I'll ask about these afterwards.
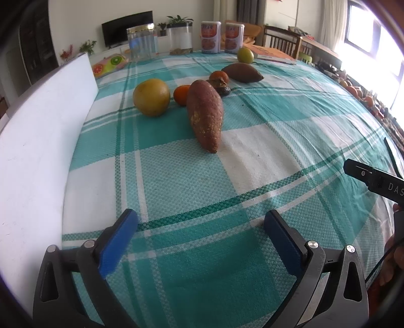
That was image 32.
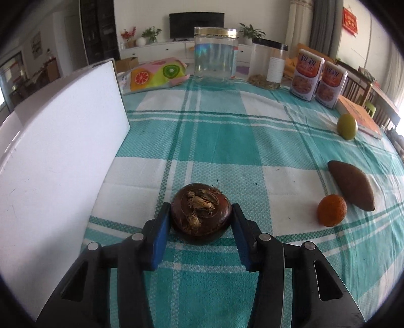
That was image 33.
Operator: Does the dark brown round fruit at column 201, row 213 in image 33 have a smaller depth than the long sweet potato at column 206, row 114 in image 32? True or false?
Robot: true
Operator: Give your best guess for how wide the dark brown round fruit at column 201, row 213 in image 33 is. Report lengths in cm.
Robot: 4.1 centimetres
